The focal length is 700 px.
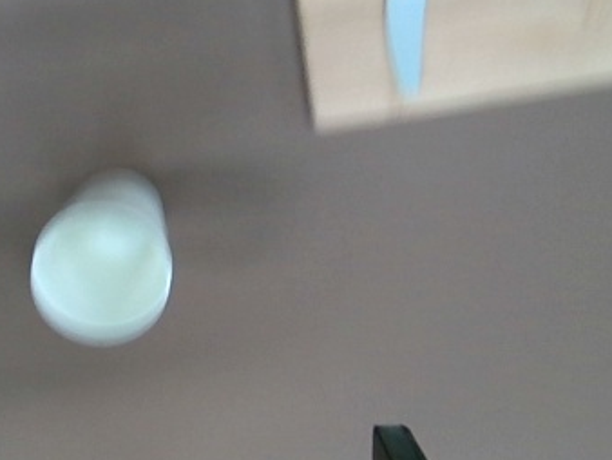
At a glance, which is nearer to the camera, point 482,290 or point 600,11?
point 600,11

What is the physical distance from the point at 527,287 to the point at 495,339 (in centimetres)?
4.5

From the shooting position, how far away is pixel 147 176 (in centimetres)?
43.7

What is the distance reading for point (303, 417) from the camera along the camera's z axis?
528 mm

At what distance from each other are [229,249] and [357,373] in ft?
0.45

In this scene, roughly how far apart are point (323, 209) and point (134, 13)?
0.562ft

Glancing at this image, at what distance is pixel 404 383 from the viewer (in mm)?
526

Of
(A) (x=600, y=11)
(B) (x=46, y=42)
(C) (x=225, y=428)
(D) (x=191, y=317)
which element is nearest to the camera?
(B) (x=46, y=42)

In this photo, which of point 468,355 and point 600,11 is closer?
point 600,11

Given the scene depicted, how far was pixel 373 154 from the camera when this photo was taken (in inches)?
17.78

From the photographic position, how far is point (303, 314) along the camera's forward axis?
0.49 m

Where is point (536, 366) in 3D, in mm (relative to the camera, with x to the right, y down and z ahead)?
(163, 97, 535)

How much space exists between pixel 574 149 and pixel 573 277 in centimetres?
9.3

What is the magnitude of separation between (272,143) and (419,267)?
0.13 meters

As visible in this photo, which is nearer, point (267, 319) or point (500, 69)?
point (500, 69)

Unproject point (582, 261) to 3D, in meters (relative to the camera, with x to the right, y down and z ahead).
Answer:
(0.184, 0.020, 0.503)

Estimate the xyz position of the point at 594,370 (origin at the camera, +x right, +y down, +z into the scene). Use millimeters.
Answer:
(206, 100, 542)

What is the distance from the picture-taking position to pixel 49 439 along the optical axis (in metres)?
0.51

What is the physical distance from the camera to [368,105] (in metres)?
0.42

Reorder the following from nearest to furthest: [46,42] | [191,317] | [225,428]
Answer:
[46,42] → [191,317] → [225,428]

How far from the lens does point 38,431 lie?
504 millimetres

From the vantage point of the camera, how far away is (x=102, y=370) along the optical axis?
49.0cm

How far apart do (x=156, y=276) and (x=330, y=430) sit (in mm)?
210
